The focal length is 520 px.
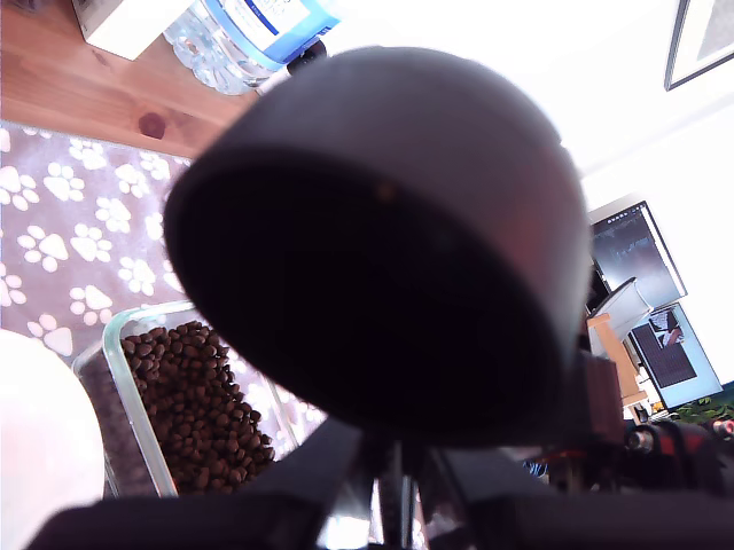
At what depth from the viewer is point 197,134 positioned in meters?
0.572

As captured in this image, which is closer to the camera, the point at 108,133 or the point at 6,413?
the point at 6,413

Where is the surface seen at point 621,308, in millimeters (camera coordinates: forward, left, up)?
(2457, -1160, -130)

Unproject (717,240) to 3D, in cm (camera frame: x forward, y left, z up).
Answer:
(270.7, -177.8, 21.4)

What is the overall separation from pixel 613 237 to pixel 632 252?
0.427 ft

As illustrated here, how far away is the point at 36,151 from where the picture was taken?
388mm

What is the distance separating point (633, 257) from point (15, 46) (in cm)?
300.8

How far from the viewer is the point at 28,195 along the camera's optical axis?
36.8cm

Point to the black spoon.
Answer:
(390,229)

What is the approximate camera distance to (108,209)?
42.3 cm

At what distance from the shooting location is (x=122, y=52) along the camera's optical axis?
0.514 meters

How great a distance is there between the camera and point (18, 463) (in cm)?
25.4

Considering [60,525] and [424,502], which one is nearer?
[60,525]

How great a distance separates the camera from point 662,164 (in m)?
2.652

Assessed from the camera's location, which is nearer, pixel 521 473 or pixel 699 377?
pixel 521 473

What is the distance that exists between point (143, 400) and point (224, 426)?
6.0cm

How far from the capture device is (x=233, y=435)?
1.232ft

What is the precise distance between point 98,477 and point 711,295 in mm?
3177
